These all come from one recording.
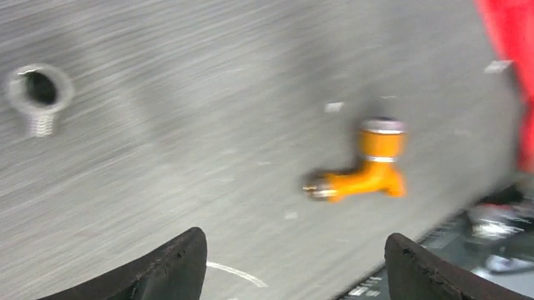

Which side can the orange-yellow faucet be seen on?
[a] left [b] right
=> [b]
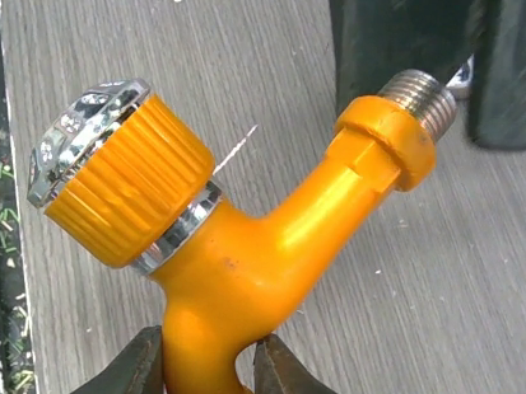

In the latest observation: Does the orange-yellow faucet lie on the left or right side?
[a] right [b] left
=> [b]
